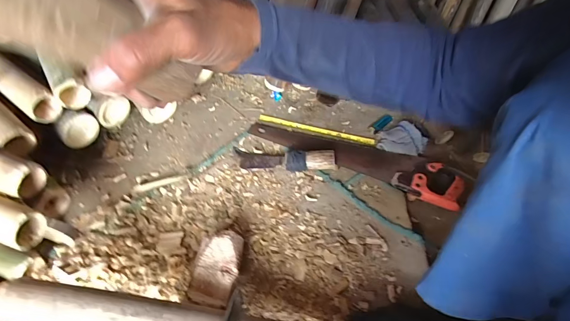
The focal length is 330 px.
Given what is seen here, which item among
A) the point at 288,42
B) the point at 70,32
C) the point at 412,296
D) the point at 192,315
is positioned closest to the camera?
the point at 70,32

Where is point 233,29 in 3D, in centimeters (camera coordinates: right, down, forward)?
(-3.5, -8.9, 22.3)

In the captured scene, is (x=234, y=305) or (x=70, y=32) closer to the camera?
(x=70, y=32)

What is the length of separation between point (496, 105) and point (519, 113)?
0.217 ft

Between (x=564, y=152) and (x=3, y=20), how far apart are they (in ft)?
1.103

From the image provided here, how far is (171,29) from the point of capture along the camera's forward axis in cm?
19.8

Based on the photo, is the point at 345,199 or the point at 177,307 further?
the point at 345,199

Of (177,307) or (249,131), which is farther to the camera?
(249,131)

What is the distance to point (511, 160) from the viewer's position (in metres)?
0.243

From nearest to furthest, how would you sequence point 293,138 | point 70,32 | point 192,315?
1. point 70,32
2. point 192,315
3. point 293,138

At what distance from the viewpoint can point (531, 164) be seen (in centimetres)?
23.4

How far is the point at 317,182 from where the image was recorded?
72.7 centimetres

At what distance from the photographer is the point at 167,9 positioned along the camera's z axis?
0.204 metres

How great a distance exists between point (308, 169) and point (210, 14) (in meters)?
0.540

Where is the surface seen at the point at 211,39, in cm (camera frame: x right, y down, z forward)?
(-4.7, -7.8, 21.2)

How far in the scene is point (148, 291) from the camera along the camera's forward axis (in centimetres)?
55.2

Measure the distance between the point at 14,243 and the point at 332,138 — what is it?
2.076 feet

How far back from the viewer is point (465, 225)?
288 millimetres

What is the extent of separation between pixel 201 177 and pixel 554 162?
606 mm

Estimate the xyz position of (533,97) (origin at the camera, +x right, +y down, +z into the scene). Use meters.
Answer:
(0.173, -0.044, 0.229)

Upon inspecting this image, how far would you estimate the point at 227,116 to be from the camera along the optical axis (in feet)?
2.751

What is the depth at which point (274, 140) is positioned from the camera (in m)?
0.786

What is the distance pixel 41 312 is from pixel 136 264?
171mm
